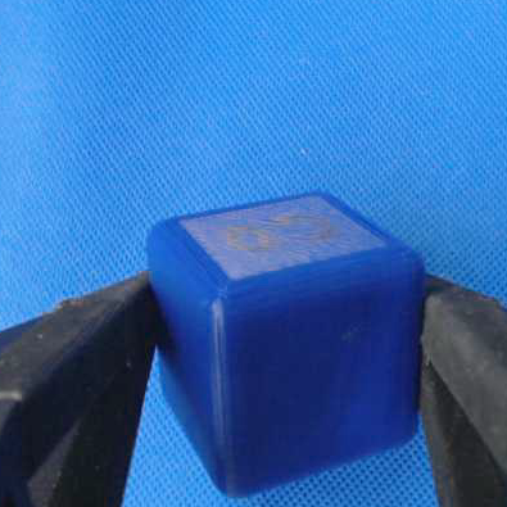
Edge to edge, how wide is the block at (290, 300)? Answer: 4.7 centimetres.
